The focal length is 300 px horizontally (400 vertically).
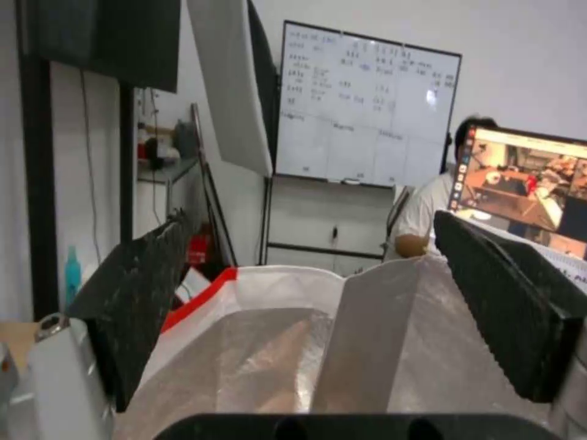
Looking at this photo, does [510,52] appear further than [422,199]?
Yes

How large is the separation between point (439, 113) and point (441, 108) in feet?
0.14

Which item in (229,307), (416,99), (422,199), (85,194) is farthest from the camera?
(416,99)

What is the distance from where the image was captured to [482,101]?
3188mm

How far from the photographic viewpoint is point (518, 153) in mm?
1111

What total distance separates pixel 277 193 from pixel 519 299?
308.0 centimetres

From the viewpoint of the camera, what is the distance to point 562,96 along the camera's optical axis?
3.26 meters

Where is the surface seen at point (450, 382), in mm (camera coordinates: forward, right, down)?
(280, 145, 116)

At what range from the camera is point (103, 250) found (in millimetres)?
1193

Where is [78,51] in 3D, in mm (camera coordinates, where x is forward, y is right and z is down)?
(724, -532, -309)

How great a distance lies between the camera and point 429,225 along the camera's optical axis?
1.85 m

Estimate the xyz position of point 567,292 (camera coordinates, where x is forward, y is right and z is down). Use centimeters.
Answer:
(7.6, 6.9, 1.4)

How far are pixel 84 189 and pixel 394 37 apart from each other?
2841 millimetres

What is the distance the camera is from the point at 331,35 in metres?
2.73

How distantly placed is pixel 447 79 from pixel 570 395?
11.390ft

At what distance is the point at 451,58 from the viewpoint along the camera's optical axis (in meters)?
2.97

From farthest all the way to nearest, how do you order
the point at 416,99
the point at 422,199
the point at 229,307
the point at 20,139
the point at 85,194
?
the point at 416,99 > the point at 422,199 > the point at 85,194 > the point at 20,139 > the point at 229,307

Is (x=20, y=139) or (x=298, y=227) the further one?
(x=298, y=227)

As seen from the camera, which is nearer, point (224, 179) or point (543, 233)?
point (543, 233)

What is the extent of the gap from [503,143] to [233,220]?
2478mm

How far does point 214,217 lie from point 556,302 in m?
2.91

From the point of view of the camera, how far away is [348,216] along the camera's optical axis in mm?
3304

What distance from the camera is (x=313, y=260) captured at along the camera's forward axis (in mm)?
3284
